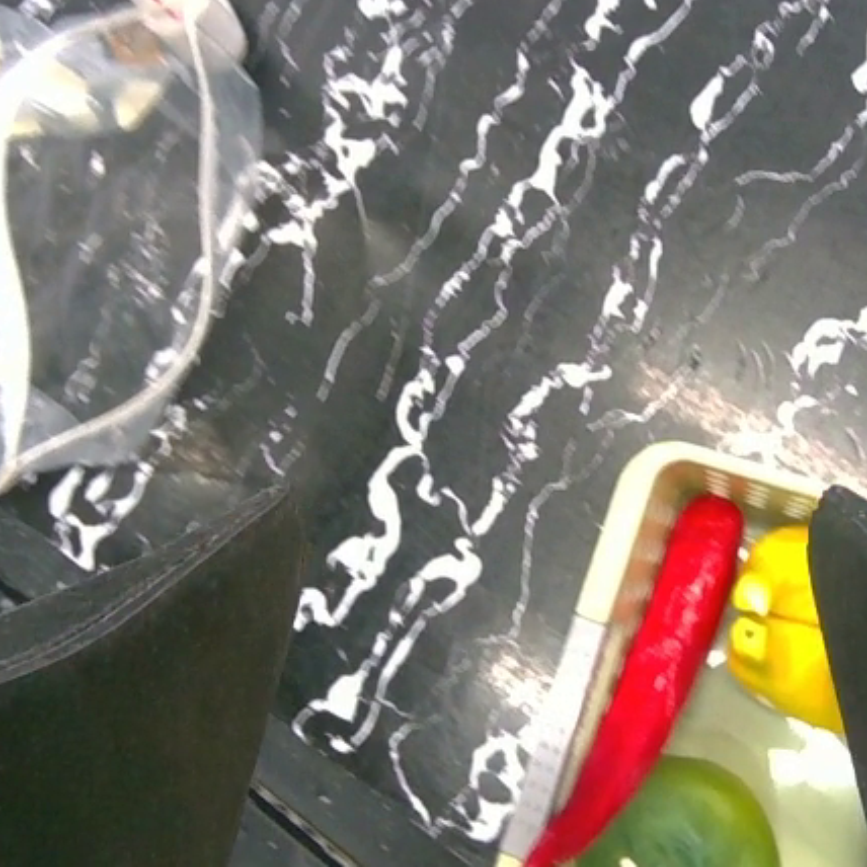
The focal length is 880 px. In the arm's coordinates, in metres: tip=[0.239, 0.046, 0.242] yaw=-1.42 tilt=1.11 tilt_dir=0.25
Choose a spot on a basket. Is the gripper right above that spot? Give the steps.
Basket: at (675, 470)
Going straight down, the gripper lands at: (649, 550)
Gap right in the picture ≈ 0.010 m
Gap up in the picture ≈ 0.026 m
Picture right, in the arm's axes = (cos(yaw), sin(yaw)) = (cos(-1.42), sin(-1.42)) = (0.150, -0.989)
Picture up, in the arm's axes = (-sin(yaw), cos(yaw)) = (0.989, 0.150)
Move = gap right × picture right + gap up × picture up = 0.010 × (0.150, -0.989) + 0.026 × (0.989, 0.150) = (0.027, -0.006) m
Target = tip + move = (0.239, 0.046) + (0.027, -0.006) = (0.266, 0.040) m
Distance to move = √(0.027² + (-0.006)²) = 0.028 m
Lined up (within 0.02 m)? 0.028 ≥ 0.02, so no
